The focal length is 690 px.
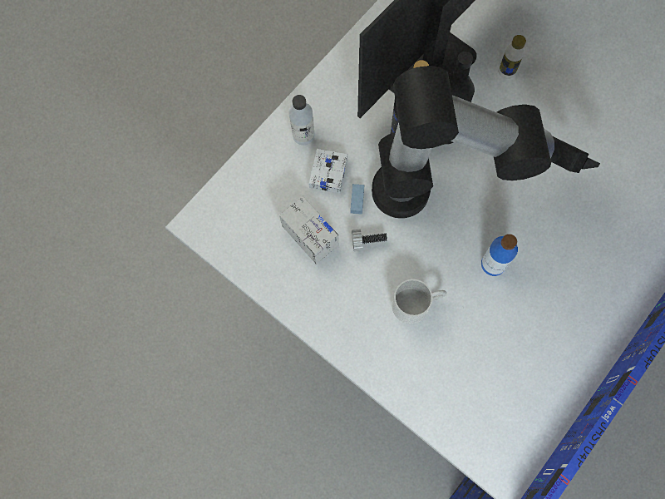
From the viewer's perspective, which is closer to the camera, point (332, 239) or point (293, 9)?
point (332, 239)

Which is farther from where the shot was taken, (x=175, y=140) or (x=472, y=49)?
(x=175, y=140)

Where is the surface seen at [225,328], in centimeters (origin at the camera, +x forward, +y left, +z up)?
(239.4, 37.0, -27.2)

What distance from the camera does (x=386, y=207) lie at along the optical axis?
155.1 cm

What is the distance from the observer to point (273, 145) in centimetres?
164.2

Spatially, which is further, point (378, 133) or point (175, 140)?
point (175, 140)

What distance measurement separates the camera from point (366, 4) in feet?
9.14

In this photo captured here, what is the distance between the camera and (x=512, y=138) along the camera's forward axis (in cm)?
126.9

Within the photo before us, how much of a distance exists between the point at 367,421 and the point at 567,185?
108.3cm

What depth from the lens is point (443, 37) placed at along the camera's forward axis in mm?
1560

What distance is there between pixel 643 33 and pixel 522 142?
704mm

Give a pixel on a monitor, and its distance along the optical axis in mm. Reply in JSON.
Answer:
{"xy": [406, 43], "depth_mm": 1478}

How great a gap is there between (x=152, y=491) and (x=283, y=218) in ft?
3.99

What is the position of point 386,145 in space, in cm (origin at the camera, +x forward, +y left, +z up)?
(143.9, -11.2, 21.7)

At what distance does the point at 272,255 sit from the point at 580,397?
0.73 metres

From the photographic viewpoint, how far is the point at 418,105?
3.891ft

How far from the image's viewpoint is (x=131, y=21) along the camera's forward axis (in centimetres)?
278.7

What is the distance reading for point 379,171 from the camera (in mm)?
1578
